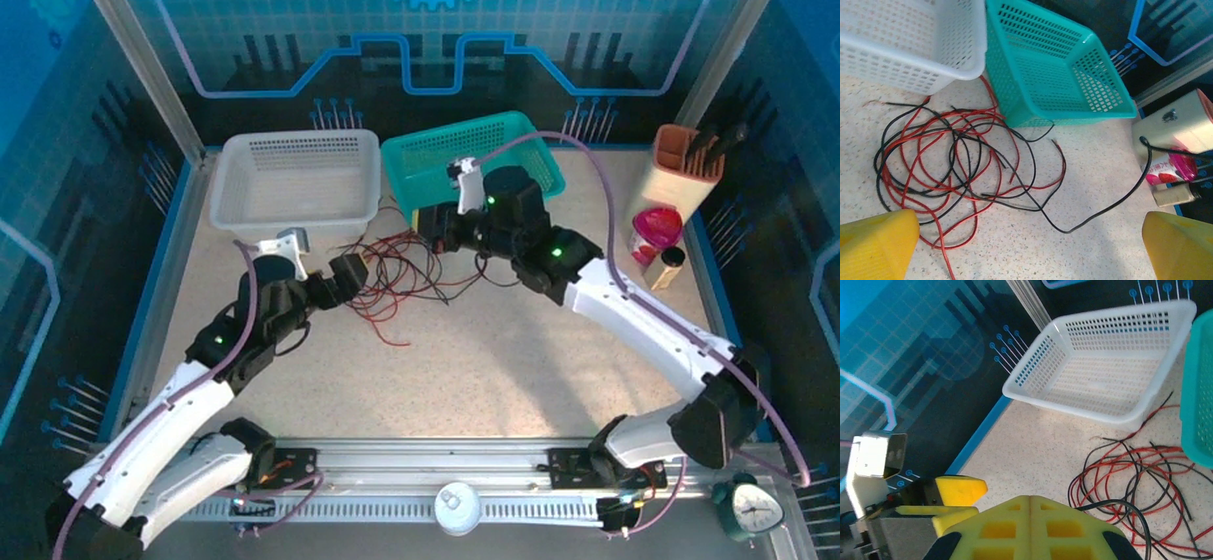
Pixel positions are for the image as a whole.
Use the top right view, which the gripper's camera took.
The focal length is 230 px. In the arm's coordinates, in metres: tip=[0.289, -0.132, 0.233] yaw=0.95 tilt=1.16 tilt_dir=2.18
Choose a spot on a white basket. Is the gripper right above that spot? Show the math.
White basket: pixel (910, 64)
Spot straight below the gripper: (906, 259)
Offset right in the image ≈ -0.065 m
Offset up in the image ≈ 0.170 m
Image right, in the arm's axes = (cos(yaw), sin(yaw)) = (cos(0.95), sin(0.95)) = (0.582, 0.813)
Image up, in the arm's axes = (-sin(yaw), cos(yaw)) = (-0.813, 0.582)
Move = offset right × image right + offset up × image up = -0.065 × (0.582, 0.813) + 0.170 × (-0.813, 0.582) = (-0.176, 0.046) m
Target = tip + move = (0.289, -0.132) + (-0.176, 0.046) = (0.113, -0.086) m
Length of the move = √((-0.176)² + 0.046²) = 0.182 m
Lined up (within 0.02 m)? 0.182 ≥ 0.02, so no
